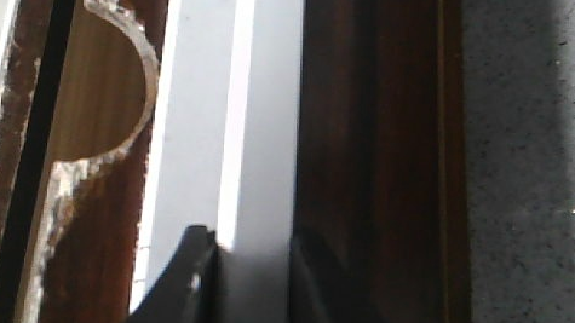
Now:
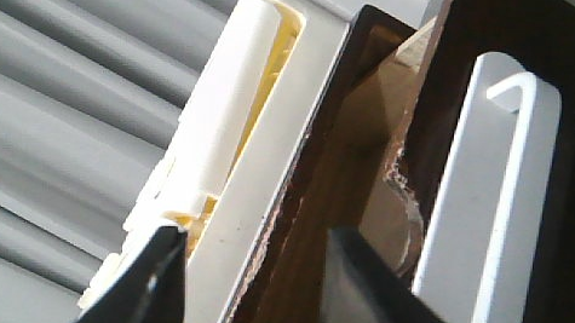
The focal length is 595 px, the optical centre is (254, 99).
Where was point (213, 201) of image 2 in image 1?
out of view
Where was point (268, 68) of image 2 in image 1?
out of view
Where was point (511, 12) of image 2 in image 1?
out of view
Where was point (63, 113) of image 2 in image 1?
out of view
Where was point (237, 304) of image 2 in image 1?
out of view
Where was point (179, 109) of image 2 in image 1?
out of view
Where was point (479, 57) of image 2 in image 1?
out of view
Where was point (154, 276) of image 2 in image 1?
on the gripper
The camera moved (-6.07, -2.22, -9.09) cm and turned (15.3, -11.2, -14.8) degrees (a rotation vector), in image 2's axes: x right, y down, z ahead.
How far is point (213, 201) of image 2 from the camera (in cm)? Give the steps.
Match in image 1: out of view, so can't triangulate
Depth by eye ≈ 31.0 cm
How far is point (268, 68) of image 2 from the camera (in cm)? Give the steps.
Match in image 1: out of view, so can't triangulate
Depth by eye ≈ 35.5 cm
